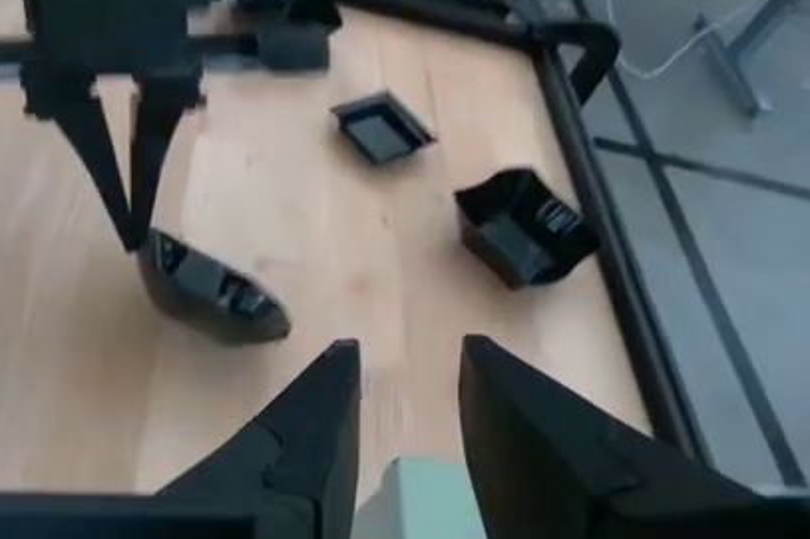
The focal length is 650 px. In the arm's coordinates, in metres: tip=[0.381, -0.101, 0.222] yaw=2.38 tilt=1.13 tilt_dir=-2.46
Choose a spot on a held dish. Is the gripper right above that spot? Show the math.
Held dish: at (215, 295)
Spot straight below the gripper: below the picture
Offset right in the picture ≈ -0.030 m
Offset up in the picture ≈ 0.127 m
Picture right, in the arm's axes = (cos(yaw), sin(yaw)) = (cos(2.38), sin(2.38)) = (-0.724, 0.690)
Picture up, in the arm's axes = (-sin(yaw), cos(yaw)) = (-0.690, -0.724)
Move = offset right × picture right + offset up × picture up = -0.030 × (-0.724, 0.690) + 0.127 × (-0.690, -0.724) = (-0.066, -0.113) m
Target = tip + move = (0.381, -0.101) + (-0.066, -0.113) = (0.315, -0.214) m
Length of the move = √((-0.066)² + (-0.113)²) = 0.131 m
Lined up (within 0.02 m)? 0.131 ≥ 0.02, so no
